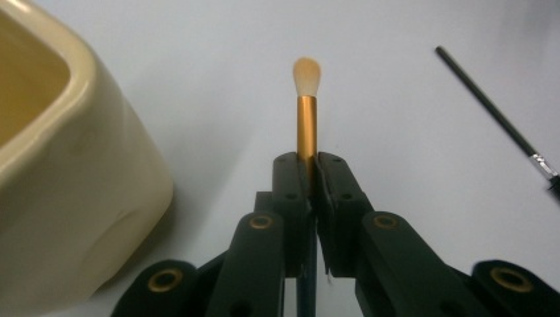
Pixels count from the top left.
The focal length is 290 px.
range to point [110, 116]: 3.1 in
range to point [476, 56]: 10.1 in
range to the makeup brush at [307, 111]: 3.9 in
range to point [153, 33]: 8.3 in
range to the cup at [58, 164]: 2.7 in
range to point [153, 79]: 7.8 in
